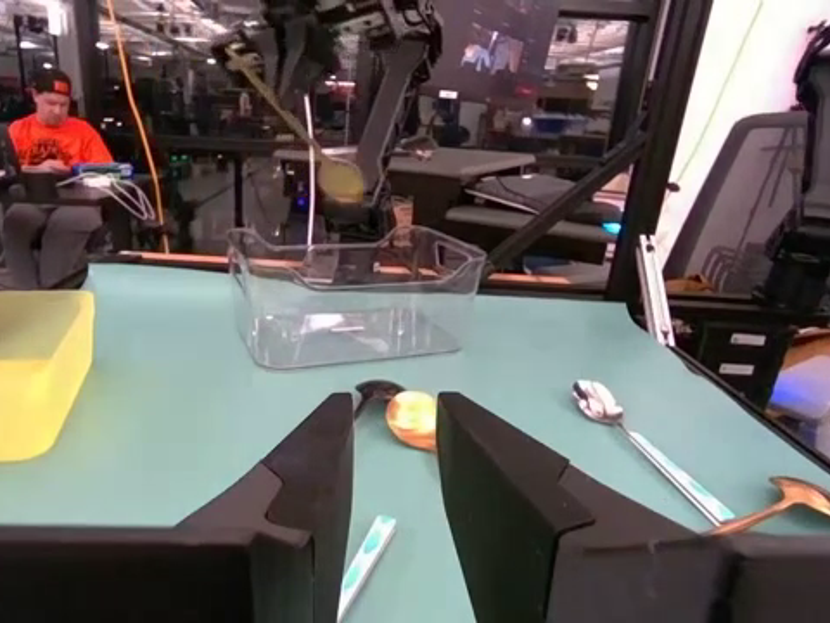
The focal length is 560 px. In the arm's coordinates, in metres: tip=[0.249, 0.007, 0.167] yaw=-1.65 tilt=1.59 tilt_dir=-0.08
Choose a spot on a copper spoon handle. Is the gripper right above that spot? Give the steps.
Copper spoon handle: pixel (763, 513)
Going straight down, the gripper lands: below the picture
Error right in the picture ≈ 0.271 m
Error up in the picture ≈ 0.197 m
Picture right, in the arm's axes = (cos(yaw), sin(yaw)) = (cos(-1.65), sin(-1.65)) = (-0.079, -0.997)
Picture up, in the arm's axes = (-sin(yaw), cos(yaw)) = (0.997, -0.079)
Move = error right * picture right + error up * picture up = 0.271 * (-0.079, -0.997) + 0.197 * (0.997, -0.079) = (0.175, -0.286) m
Target = tip + move = (0.249, 0.007) + (0.175, -0.286) = (0.424, -0.279) m
Distance to move = sqrt(0.175^2 + (-0.286)^2) = 0.335 m
Lined up (within 0.02 m)? 0.335 >= 0.02, so no
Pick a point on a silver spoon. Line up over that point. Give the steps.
Silver spoon: pixel (599, 405)
Going straight down, the gripper lands: below the picture
Error right in the picture ≈ 0.224 m
Error up in the picture ≈ 0.334 m
Picture right, in the arm's axes = (cos(yaw), sin(yaw)) = (cos(-1.65), sin(-1.65)) = (-0.079, -0.997)
Picture up, in the arm's axes = (-sin(yaw), cos(yaw)) = (0.997, -0.079)
Move = error right * picture right + error up * picture up = 0.224 * (-0.079, -0.997) + 0.334 * (0.997, -0.079) = (0.315, -0.250) m
Target = tip + move = (0.249, 0.007) + (0.315, -0.250) = (0.564, -0.243) m
Distance to move = sqrt(0.315^2 + (-0.250)^2) = 0.402 m
Lined up to begin with (within 0.02 m)? 0.402 >= 0.02, so no
